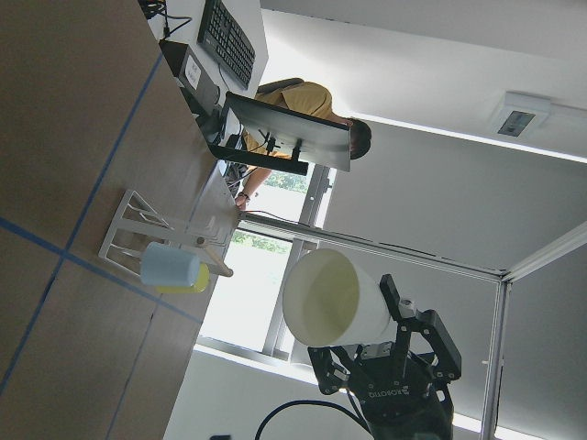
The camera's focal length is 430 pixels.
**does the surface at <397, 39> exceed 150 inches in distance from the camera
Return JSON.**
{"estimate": false}

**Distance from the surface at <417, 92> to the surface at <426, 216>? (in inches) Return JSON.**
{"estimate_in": 30.2}

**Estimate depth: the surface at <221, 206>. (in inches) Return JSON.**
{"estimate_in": 51.5}

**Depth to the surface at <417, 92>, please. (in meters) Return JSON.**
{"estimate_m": 2.579}

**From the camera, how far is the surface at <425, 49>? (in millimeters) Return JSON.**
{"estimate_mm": 2238}

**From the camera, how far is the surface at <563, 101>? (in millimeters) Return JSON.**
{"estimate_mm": 2316}

